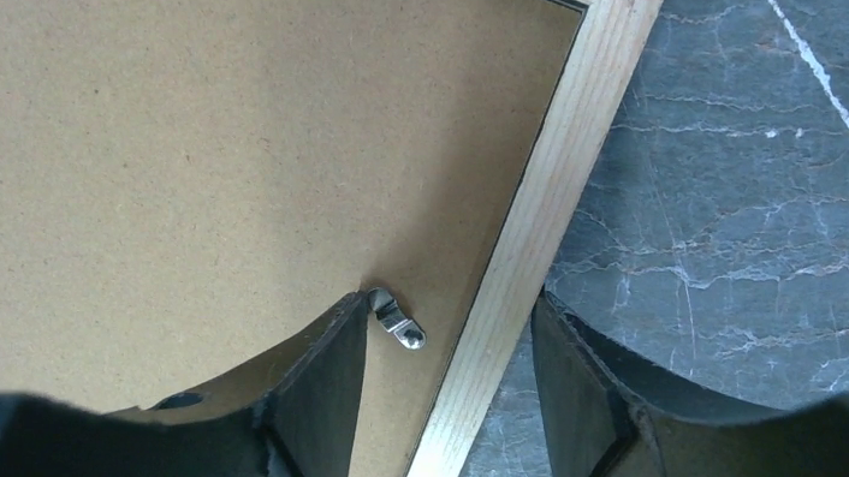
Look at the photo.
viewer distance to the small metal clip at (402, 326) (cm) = 16.1
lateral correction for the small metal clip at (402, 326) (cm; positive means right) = -1.5
